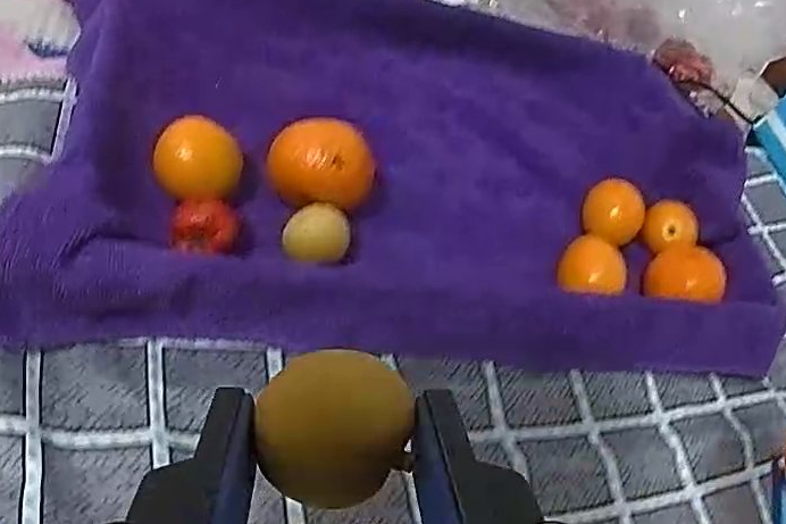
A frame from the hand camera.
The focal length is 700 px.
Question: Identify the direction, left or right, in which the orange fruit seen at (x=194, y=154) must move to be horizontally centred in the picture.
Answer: right

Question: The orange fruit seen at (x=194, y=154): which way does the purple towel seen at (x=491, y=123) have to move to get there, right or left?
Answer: left

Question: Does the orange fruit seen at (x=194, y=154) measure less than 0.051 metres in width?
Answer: yes

